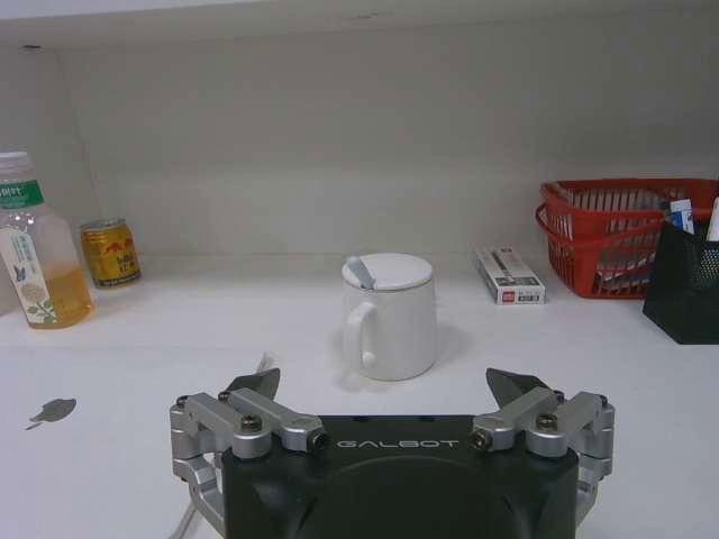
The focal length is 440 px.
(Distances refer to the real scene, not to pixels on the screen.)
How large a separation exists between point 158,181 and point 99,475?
0.531m

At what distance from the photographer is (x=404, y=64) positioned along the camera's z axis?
616 mm

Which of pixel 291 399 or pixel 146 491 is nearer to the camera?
pixel 146 491

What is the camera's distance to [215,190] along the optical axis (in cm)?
71.8

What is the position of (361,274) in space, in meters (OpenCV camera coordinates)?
(0.000, -0.001, 0.368)

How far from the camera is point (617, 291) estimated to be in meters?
0.536

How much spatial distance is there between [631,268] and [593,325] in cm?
9.1

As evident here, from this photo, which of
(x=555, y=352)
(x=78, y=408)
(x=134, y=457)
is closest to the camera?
(x=134, y=457)

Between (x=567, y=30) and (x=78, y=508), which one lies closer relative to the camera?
(x=78, y=508)

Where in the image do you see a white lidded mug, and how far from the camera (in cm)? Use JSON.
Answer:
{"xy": [387, 316], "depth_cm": 38.5}

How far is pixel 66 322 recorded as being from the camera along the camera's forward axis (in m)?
0.534

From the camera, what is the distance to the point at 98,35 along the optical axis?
53.8 centimetres

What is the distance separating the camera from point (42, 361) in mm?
447

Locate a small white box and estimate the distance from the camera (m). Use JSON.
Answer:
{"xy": [510, 276], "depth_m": 0.565}

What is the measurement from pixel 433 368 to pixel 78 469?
0.974ft

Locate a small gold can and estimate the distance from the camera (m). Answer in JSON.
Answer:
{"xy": [111, 250], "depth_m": 0.620}

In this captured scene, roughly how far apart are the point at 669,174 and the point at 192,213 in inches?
28.93

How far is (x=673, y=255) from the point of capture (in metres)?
0.449

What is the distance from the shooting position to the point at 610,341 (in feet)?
1.498

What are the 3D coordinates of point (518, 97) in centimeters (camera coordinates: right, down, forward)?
(21.9, -25.0, 61.6)
